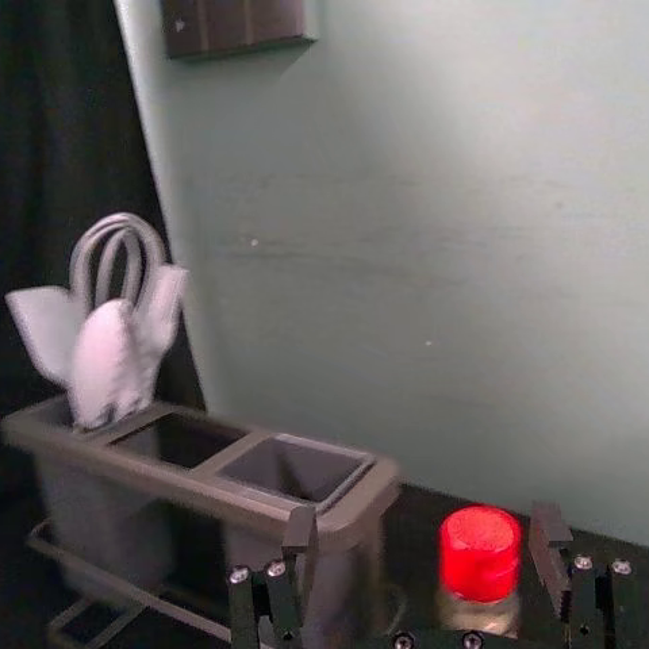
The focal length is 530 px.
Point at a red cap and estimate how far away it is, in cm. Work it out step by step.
Position in the image: (479, 537)
Endpoints: (441, 554), (518, 554)
Size in pixels = 518 - 441 = 77 px
Real size ≈ 3.0 cm
Distance from the camera = focal length × real size / size in pixels = 530 × 3.0 / 77 = 20.6 cm
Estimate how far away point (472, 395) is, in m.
0.811
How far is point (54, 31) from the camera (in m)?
0.804
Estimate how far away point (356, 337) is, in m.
0.876
